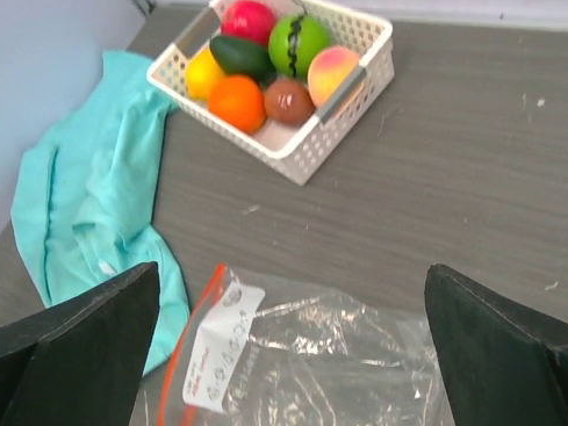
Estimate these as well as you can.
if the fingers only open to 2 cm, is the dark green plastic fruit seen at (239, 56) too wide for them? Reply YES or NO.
YES
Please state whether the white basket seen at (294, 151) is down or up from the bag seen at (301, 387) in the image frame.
Up
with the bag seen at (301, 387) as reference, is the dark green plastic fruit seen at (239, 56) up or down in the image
Up
